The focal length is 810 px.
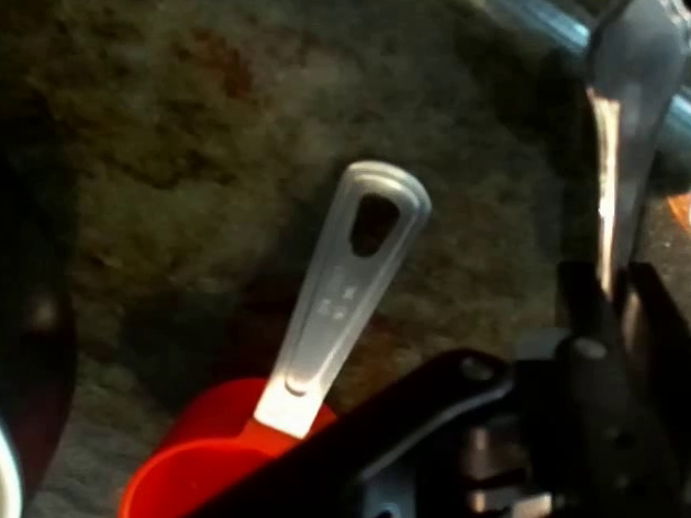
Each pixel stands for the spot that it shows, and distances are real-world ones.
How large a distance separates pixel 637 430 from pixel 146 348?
0.160 meters

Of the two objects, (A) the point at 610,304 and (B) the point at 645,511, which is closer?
(B) the point at 645,511

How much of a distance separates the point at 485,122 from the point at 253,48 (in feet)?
0.163

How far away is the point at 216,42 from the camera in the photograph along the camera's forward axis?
0.554ft

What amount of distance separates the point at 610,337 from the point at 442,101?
62mm

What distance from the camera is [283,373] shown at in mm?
185

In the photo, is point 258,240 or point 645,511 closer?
point 645,511

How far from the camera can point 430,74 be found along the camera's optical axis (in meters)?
0.161

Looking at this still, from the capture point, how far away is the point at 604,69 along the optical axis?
146 millimetres

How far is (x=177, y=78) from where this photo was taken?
0.177 m

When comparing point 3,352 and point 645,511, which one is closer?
point 645,511

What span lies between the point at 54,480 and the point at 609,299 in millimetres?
202

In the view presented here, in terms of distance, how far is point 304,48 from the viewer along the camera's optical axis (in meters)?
0.165

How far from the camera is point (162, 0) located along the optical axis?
6.58 inches

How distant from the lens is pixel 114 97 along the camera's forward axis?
0.602 feet

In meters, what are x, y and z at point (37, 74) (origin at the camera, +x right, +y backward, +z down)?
(-0.066, -0.185, -0.041)

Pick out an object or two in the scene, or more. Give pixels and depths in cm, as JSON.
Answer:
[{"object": "metal spoon", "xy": [644, 43], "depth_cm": 14.3}, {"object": "red measuring cup", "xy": [199, 471], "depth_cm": 21.2}]

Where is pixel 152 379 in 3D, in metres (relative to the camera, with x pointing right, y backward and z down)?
(-0.053, -0.236, 0.033)
